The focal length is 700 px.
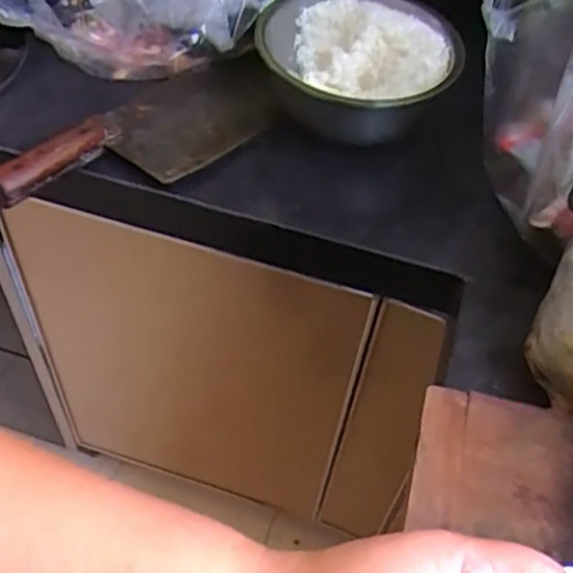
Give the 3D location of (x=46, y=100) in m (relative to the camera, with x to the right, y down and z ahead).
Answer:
(-0.258, -0.200, 0.757)

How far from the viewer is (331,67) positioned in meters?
0.641

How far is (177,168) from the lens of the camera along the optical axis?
1.994ft

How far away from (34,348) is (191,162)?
487 millimetres

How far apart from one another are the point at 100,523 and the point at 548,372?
34.6 cm

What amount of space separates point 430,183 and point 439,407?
280mm

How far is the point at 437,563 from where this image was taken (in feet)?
0.727

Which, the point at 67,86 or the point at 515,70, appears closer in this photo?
the point at 515,70

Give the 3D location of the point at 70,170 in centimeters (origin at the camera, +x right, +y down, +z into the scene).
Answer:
(-18.2, -9.8, 59.0)

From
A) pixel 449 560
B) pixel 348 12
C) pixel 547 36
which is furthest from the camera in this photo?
pixel 348 12

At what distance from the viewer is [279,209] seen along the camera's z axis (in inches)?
25.18

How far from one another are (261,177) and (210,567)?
457mm

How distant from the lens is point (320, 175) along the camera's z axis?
656 mm

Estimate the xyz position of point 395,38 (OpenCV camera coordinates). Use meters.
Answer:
(0.104, -0.237, 0.671)

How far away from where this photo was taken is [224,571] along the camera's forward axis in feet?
0.758

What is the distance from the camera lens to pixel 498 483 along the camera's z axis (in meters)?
0.425

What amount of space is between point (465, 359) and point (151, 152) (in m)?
0.342

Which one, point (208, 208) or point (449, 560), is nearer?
point (449, 560)

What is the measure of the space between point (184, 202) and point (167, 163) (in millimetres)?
43

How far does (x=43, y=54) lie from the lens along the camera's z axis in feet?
2.304

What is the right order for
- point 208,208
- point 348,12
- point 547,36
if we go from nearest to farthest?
point 547,36
point 208,208
point 348,12

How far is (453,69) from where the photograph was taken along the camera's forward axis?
0.620 m

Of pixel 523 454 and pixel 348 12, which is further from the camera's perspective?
pixel 348 12
